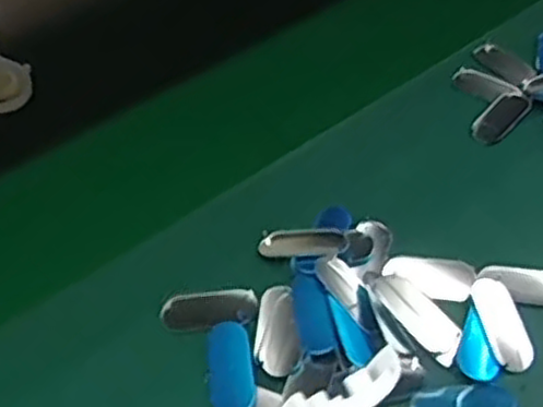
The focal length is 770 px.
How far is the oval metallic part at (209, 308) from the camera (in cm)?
47.5
